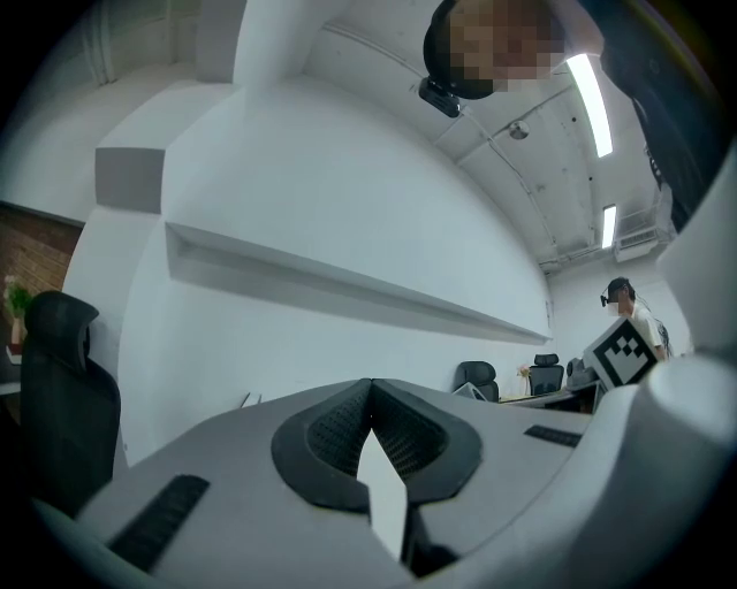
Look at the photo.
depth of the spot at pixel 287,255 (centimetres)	55.1
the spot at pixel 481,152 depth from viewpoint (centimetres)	136.2
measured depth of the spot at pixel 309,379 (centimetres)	63.1
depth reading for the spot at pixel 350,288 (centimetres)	81.7
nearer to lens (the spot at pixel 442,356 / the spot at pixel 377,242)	spot at pixel 377,242
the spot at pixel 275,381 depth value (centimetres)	56.6
